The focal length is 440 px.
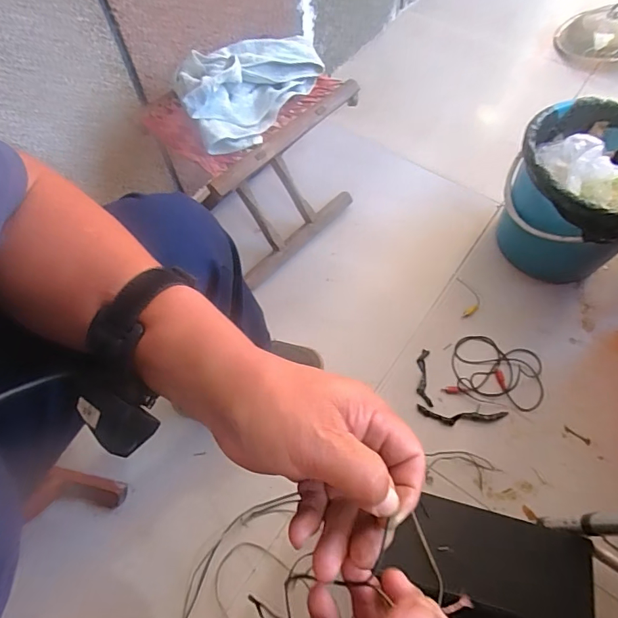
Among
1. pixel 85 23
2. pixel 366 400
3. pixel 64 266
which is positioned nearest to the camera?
pixel 366 400

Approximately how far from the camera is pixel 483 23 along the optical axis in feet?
4.200

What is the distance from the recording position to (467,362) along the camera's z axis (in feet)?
2.684

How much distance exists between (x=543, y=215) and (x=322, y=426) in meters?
0.672

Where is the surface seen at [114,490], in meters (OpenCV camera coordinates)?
(-0.308, 0.285, 0.701)

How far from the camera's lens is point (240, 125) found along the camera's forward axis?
680 millimetres

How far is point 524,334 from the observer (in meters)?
0.830

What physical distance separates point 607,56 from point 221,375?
1362 millimetres

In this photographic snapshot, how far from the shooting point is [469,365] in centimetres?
81.4

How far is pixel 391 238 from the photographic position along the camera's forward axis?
37.25 inches

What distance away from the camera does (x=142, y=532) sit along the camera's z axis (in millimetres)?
706

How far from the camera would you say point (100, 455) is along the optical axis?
2.475 ft

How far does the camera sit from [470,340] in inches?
32.88

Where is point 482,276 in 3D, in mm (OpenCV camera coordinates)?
(356, -70, 901)

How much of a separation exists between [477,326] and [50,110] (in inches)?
31.95

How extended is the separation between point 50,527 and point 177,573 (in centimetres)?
21.6

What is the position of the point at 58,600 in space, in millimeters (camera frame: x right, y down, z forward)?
(-367, 424, 653)

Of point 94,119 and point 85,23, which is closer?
point 85,23

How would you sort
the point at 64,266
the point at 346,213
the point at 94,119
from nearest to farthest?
the point at 64,266, the point at 94,119, the point at 346,213

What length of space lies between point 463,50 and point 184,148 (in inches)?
42.67

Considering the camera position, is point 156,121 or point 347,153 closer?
point 156,121

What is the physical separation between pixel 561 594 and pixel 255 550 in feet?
1.370
